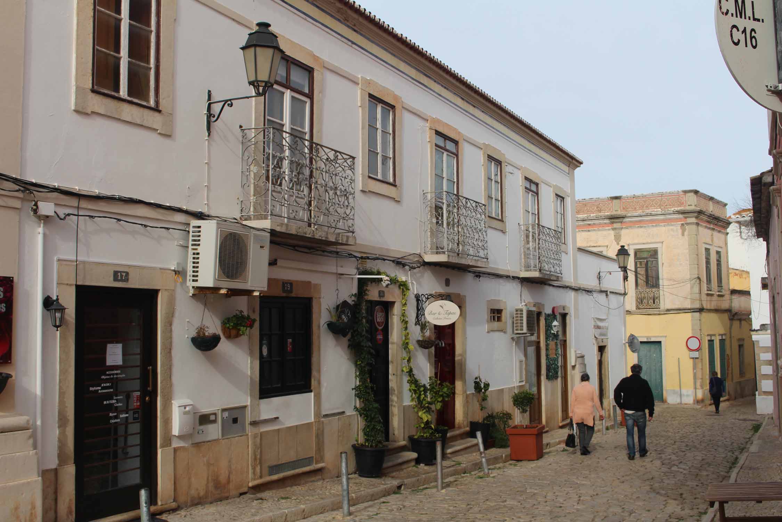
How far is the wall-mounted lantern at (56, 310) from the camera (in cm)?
675.4
